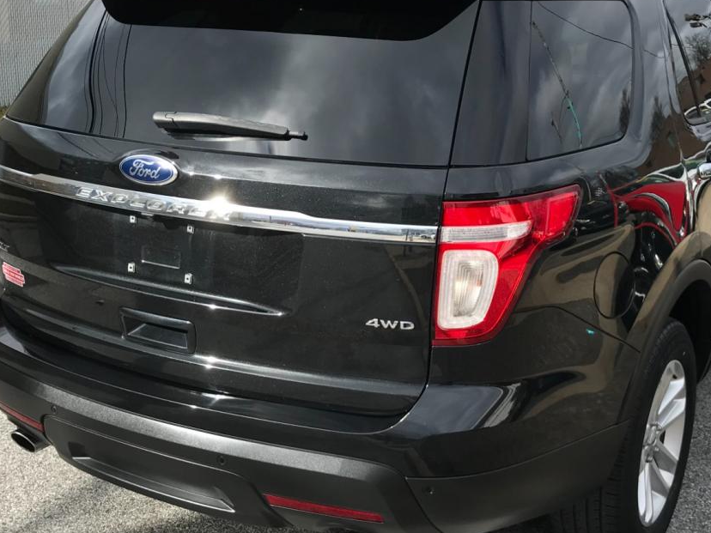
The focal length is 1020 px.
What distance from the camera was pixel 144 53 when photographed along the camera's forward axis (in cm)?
290

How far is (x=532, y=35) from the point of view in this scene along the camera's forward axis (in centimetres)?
262

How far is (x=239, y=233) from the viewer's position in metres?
2.57

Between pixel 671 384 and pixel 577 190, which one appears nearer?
pixel 577 190

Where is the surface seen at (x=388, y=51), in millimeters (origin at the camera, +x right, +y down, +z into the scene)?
(83, -535, 2552)

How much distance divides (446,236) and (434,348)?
0.28 m

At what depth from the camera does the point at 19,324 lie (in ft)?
10.6

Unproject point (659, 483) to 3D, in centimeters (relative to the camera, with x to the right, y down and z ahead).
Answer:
(100, 71, 329)

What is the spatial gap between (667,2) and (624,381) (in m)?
1.43

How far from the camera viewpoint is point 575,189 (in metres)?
2.57

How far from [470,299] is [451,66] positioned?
575 millimetres

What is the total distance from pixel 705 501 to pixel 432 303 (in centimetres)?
184

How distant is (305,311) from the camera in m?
2.53

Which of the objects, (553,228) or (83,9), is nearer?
(553,228)

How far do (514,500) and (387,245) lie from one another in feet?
2.48

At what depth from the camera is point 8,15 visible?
17052mm

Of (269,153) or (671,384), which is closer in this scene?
(269,153)

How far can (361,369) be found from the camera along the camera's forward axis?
252 cm

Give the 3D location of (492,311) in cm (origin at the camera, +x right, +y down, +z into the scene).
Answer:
(33, 11, 243)

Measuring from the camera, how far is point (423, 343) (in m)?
2.45

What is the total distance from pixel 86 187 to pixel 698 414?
2843mm
